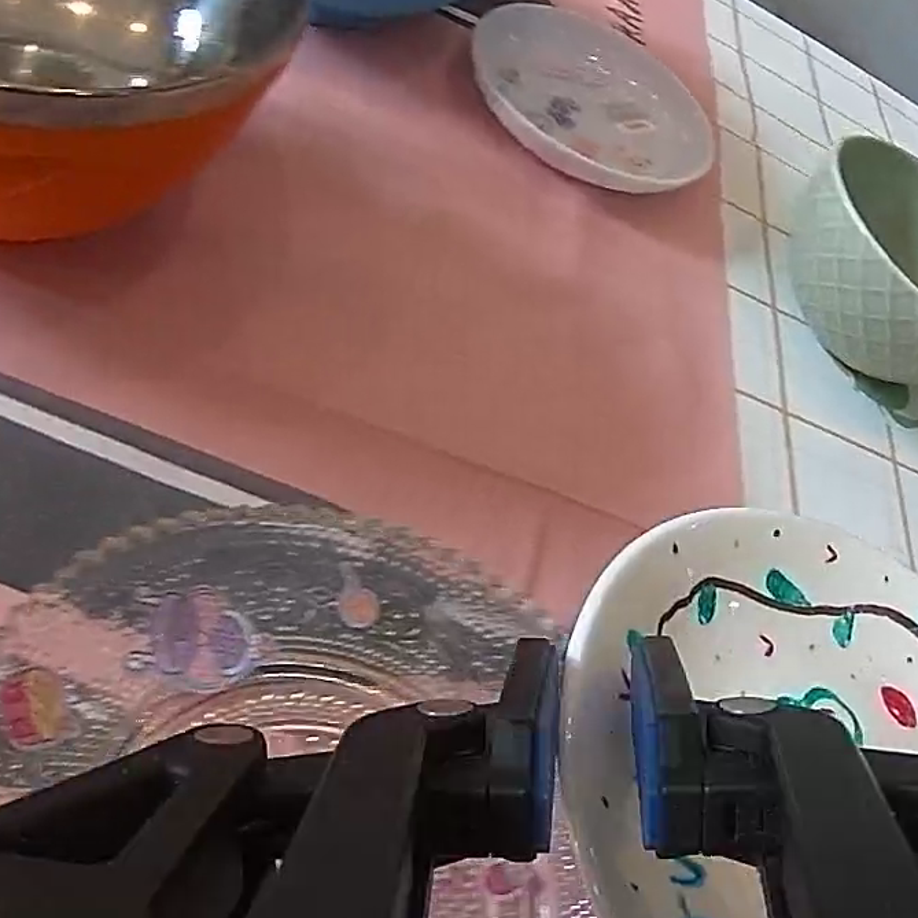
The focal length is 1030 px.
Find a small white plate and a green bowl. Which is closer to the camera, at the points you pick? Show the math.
Small white plate: at (575, 95), depth: about 35.8 cm
Green bowl: at (911, 292), depth: about 30.5 cm
Compare the depths: 30.5 < 35.8
Closer: green bowl
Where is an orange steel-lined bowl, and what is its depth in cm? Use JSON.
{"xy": [34, 7], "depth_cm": 20.2}
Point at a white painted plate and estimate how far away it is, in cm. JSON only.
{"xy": [751, 590], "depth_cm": 18.6}
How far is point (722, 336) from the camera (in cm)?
32.9
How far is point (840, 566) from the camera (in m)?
0.196
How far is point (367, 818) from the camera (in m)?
0.079
